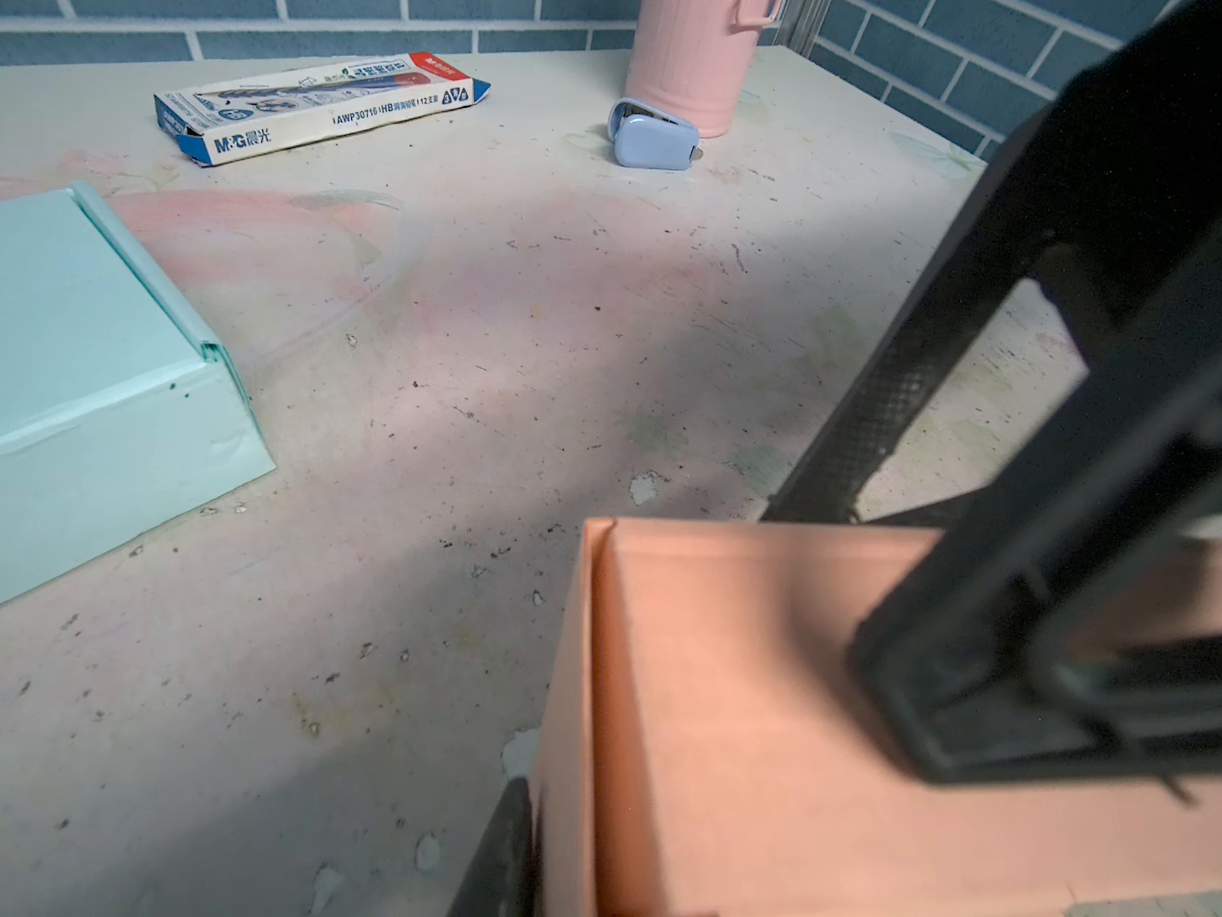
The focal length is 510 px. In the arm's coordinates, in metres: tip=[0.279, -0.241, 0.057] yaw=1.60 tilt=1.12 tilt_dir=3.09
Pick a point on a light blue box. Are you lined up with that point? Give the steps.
Light blue box: at (56, 415)
Where the gripper would land if lowered straight down: (569, 799)
Error right in the picture ≈ -0.130 m
Error up in the picture ≈ 0.080 m
Picture right, in the arm's axes = (cos(yaw), sin(yaw)) = (cos(1.60), sin(1.60)) = (-0.029, 1.000)
Picture up, in the arm's axes = (-sin(yaw), cos(yaw)) = (-1.000, -0.029)
Move = error right × picture right + error up × picture up = -0.130 × (-0.029, 1.000) + 0.080 × (-1.000, -0.029) = (-0.076, -0.132) m
New position = tip + move = (0.279, -0.241) + (-0.076, -0.132) = (0.203, -0.373) m
Length of the move = √((-0.076)² + (-0.132)²) = 0.152 m
Lined up (within 0.02 m)? 0.152 ≥ 0.02, so no
